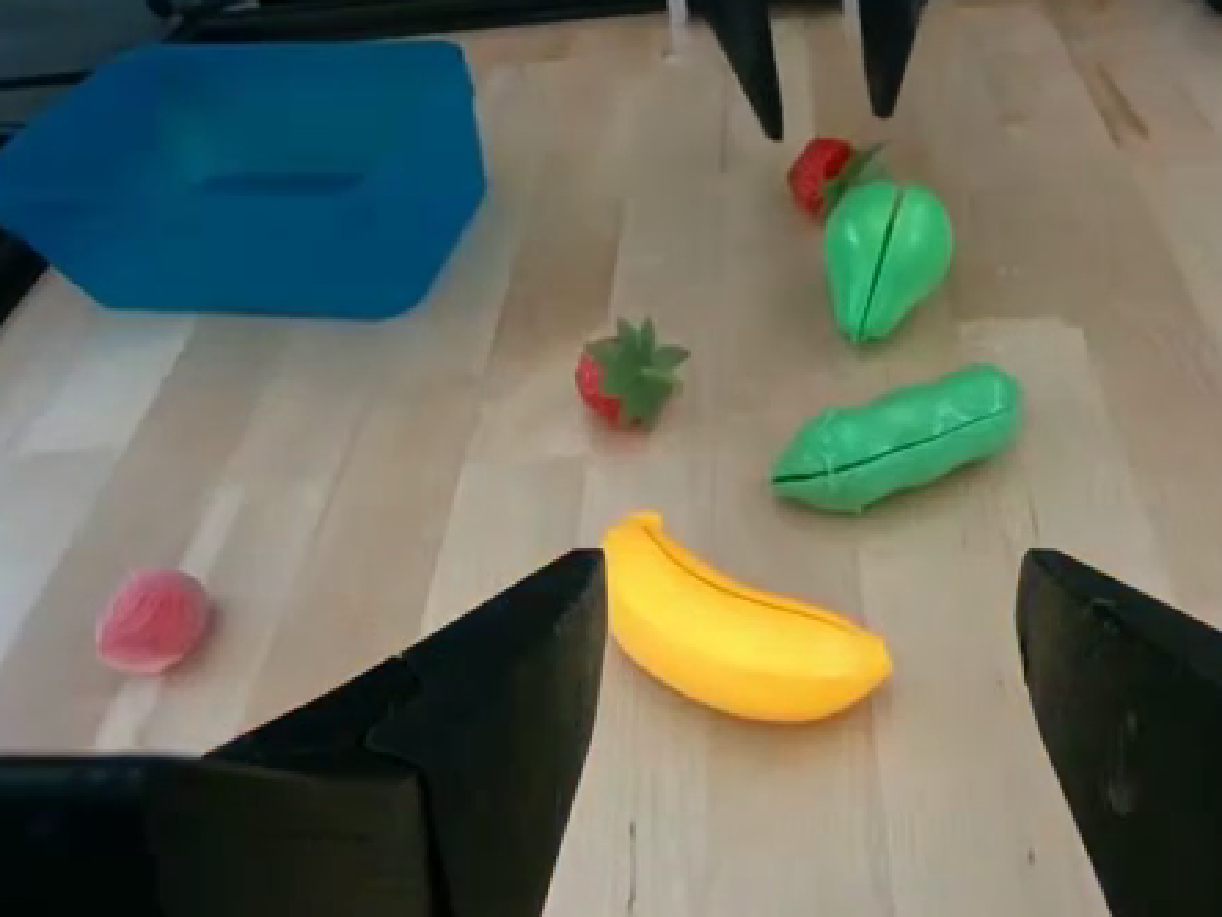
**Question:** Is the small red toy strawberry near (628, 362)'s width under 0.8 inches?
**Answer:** No.

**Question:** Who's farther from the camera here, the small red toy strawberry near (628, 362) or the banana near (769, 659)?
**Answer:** The small red toy strawberry.

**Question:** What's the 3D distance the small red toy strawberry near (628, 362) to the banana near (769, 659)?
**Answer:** 12.5 centimeters.

